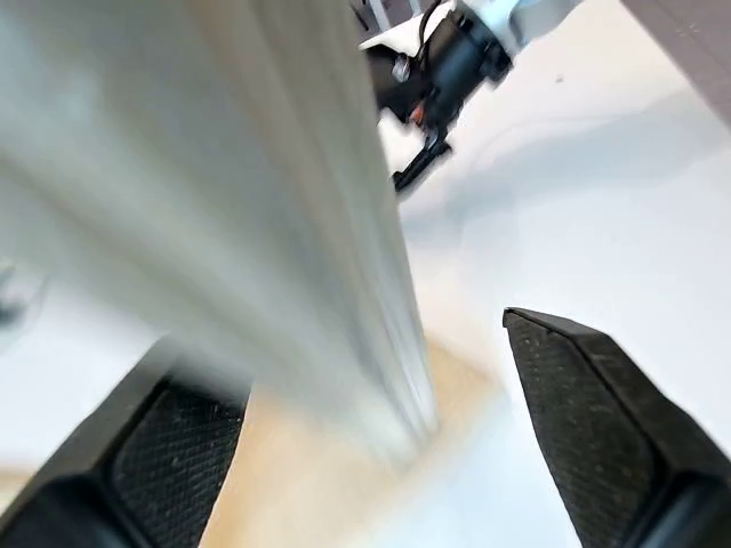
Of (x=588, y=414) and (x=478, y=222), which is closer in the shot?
(x=588, y=414)

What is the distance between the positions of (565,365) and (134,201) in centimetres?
8.7

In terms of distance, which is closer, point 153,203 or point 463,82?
point 153,203

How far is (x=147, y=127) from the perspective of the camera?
63mm

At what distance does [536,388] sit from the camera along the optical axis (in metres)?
0.08

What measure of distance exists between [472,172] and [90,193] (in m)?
0.32

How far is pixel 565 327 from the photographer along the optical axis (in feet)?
0.25

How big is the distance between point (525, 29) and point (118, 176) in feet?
1.00

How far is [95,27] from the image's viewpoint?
67mm

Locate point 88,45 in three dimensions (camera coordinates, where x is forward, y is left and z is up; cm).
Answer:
(6.6, 5.6, 4.9)

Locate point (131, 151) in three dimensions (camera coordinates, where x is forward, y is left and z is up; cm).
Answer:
(6.2, 4.4, 2.6)

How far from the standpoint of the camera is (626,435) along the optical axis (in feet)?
0.18

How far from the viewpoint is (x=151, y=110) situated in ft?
0.21

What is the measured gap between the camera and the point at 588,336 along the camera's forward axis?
0.224 feet

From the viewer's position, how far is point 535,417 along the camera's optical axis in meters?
0.08

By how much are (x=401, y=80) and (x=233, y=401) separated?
0.895 ft

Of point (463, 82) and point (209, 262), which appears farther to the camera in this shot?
point (463, 82)

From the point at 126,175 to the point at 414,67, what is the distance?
0.26 metres

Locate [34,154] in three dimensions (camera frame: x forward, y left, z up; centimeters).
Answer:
(6.3, 6.3, 2.6)

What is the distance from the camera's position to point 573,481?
2.61 inches
